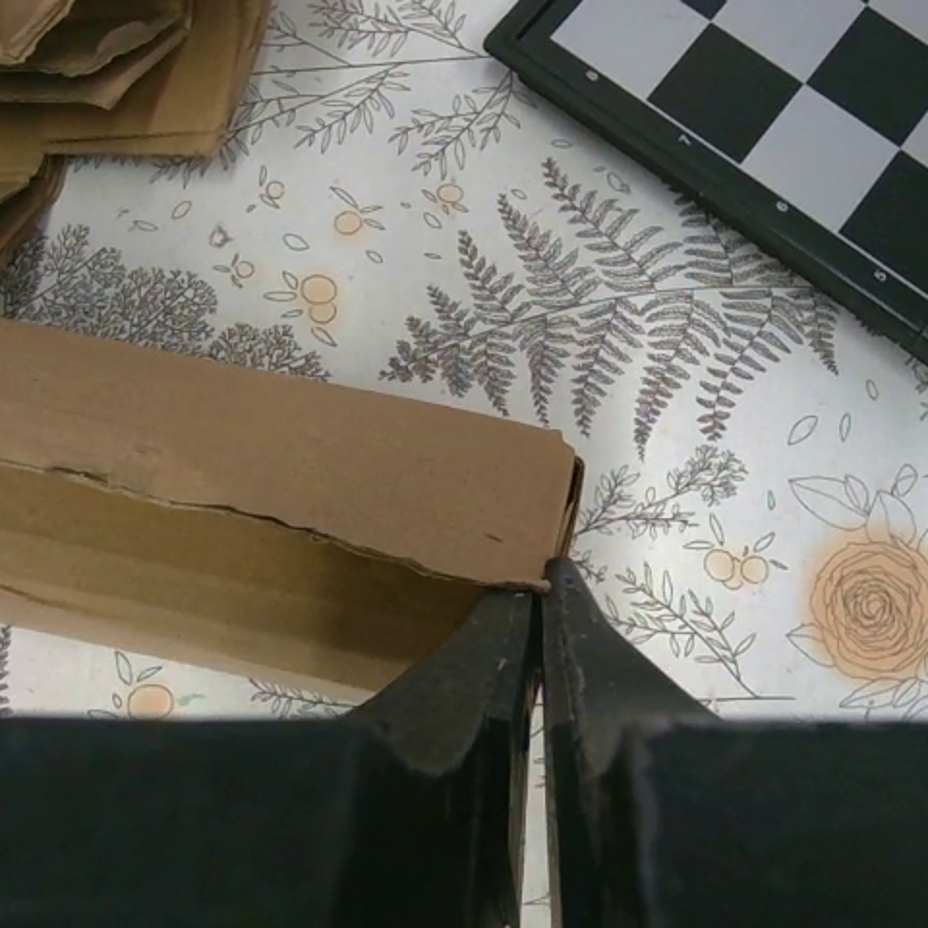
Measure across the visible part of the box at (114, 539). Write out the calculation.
Actual span ≈ 5.4 cm
Edges: (94, 641), (152, 351)
Span in the image = √((152 - 94)² + (641 - 351)²) = 296 px
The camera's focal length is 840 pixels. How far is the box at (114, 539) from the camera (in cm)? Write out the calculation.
Distance = focal length × actual span / span in the image = 840 × 5.4 / 296 = 15.3 cm
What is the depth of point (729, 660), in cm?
24.4
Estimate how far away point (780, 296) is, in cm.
26.6
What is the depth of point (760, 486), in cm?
25.4
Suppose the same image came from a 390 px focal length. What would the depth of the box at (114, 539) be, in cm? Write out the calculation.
Distance = focal length × actual span / span in the image = 390 × 5.4 / 296 = 7.1 cm
